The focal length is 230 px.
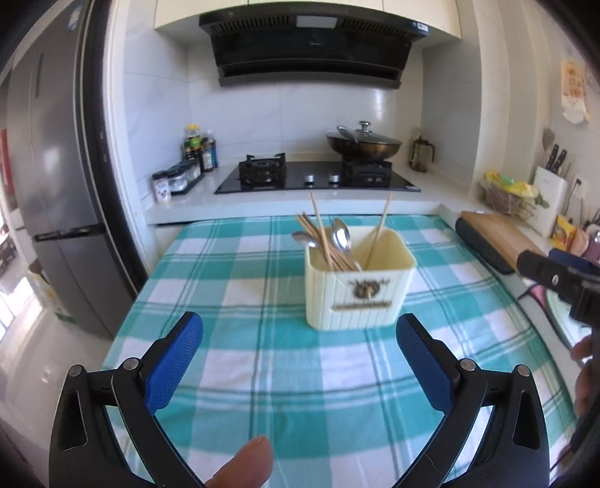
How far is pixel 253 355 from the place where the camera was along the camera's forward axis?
322 mm

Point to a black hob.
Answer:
(315,176)

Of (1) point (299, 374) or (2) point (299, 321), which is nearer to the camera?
(1) point (299, 374)

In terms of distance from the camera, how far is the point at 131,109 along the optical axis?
49.9 cm

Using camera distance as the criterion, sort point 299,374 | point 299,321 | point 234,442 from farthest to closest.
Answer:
point 299,321, point 299,374, point 234,442

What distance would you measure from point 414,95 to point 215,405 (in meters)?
1.469

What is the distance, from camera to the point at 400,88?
931 mm

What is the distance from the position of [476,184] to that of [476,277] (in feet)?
1.761

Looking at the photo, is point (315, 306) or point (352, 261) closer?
point (315, 306)

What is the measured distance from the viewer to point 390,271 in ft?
0.961

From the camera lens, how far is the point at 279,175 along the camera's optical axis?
2.840ft

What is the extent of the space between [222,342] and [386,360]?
260 millimetres

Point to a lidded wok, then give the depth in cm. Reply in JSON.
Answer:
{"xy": [363, 144], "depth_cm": 74.7}

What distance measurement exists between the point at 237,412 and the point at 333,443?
13.1 centimetres

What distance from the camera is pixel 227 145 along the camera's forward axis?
108.5 centimetres

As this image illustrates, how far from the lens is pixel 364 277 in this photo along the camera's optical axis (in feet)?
0.970

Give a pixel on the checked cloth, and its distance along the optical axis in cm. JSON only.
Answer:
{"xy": [262, 361], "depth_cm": 31.4}

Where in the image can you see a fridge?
[55,187]

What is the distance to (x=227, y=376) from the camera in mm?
288

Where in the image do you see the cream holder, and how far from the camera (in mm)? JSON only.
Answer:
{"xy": [360, 288], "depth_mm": 305}

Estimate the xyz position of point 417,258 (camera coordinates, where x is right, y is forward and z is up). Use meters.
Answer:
(0.295, 0.517, -0.025)

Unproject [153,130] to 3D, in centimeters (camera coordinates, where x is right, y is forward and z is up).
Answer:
(-54.4, 66.3, 44.2)
